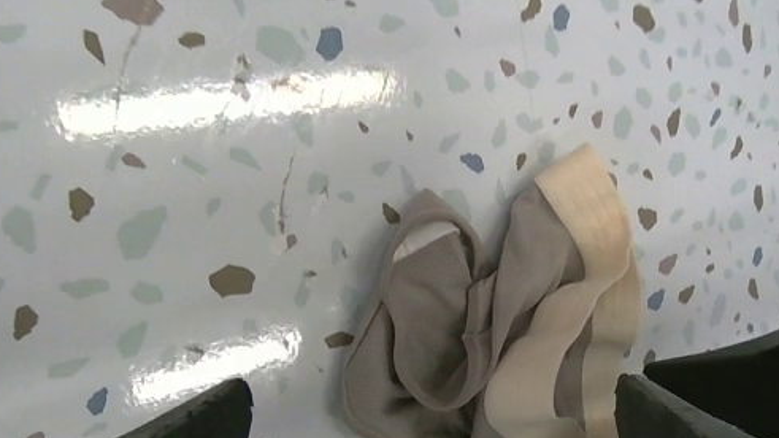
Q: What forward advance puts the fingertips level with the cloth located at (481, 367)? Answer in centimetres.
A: 8.3 centimetres
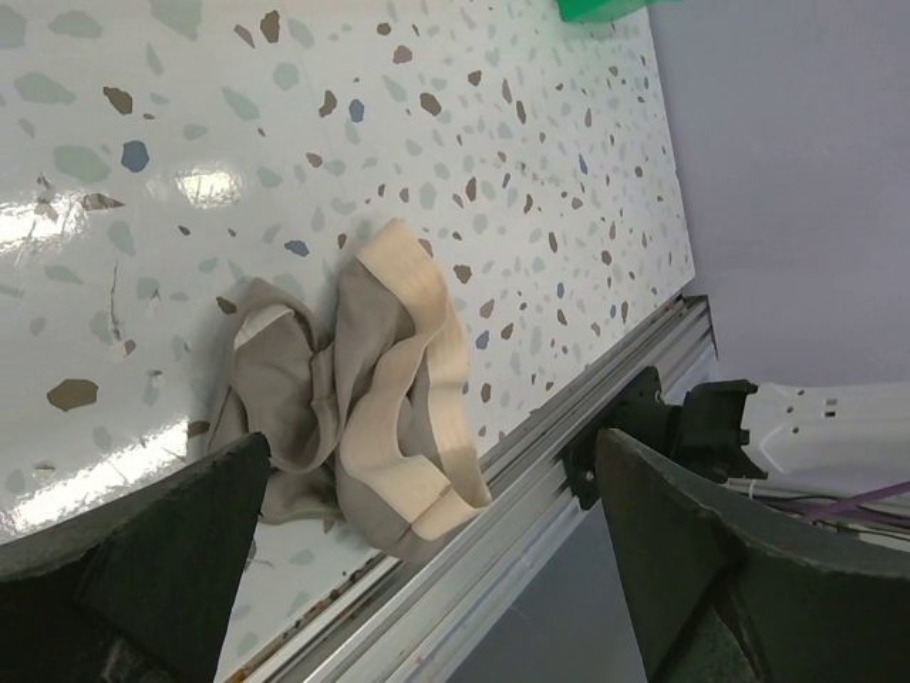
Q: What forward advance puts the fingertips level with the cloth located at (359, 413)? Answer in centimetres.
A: 9.2 centimetres
